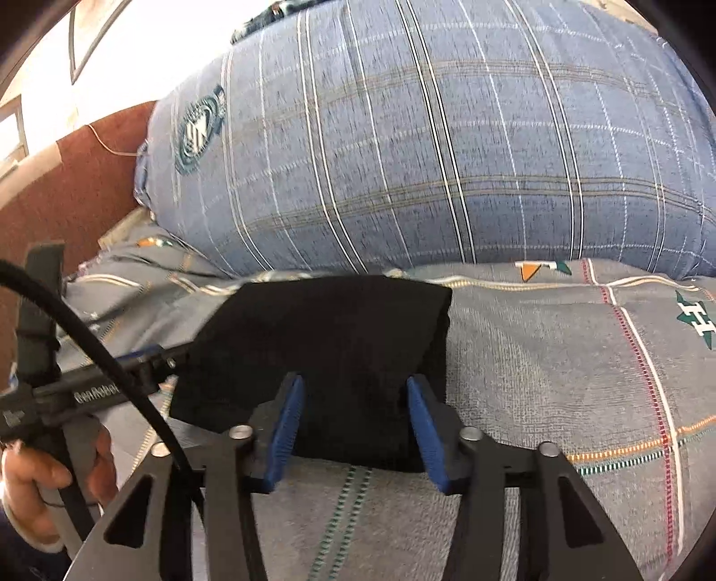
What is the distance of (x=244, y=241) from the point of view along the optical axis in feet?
1.364

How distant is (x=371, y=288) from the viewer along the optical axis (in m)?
0.183

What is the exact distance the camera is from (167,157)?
0.409 metres

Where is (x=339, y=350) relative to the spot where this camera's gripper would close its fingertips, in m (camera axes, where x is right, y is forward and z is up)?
(-0.008, 0.025, 0.012)

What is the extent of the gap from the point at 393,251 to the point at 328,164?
0.479ft

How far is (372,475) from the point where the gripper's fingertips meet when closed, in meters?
0.071

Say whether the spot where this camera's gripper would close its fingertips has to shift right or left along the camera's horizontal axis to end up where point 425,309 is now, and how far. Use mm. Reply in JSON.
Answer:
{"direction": "right", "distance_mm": 42}

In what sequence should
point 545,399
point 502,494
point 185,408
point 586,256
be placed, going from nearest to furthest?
point 502,494 → point 545,399 → point 185,408 → point 586,256

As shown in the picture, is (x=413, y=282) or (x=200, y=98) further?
(x=200, y=98)

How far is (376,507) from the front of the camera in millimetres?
131

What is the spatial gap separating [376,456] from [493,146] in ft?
1.091

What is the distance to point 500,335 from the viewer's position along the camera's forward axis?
0.679 ft

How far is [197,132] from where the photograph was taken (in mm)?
368

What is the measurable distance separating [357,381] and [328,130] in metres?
0.322

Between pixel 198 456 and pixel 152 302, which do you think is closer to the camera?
pixel 198 456

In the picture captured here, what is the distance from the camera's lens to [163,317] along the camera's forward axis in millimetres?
378

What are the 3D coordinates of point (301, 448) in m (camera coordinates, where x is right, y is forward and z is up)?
(-0.028, 0.139, -0.079)

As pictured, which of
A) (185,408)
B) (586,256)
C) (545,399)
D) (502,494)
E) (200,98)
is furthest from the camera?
(200,98)

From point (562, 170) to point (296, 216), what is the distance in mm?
361

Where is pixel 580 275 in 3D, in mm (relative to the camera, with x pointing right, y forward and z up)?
(276, 245, 39)

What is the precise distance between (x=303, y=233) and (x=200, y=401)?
0.275 meters

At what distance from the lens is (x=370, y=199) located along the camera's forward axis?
1.073 ft

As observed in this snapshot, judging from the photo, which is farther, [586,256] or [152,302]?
[152,302]

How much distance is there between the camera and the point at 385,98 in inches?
10.60

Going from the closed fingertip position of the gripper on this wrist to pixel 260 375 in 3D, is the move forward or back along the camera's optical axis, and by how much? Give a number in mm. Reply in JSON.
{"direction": "forward", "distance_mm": 33}

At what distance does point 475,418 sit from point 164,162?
2.156 feet

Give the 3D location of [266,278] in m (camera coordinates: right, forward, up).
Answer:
(-0.134, 0.417, 0.047)
